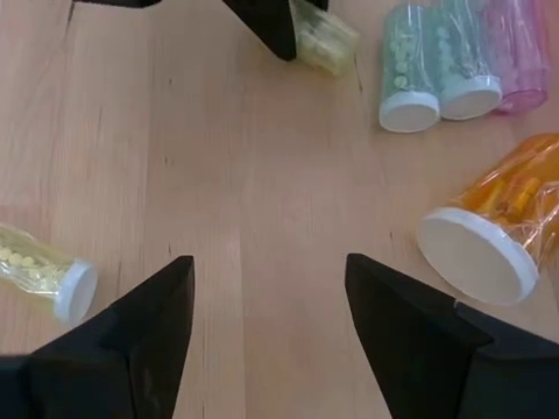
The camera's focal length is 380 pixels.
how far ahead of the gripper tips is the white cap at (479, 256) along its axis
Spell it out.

thirty-five millimetres

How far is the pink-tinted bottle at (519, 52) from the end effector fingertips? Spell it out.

one hundred seventy-one millimetres

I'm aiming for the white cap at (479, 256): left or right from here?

right

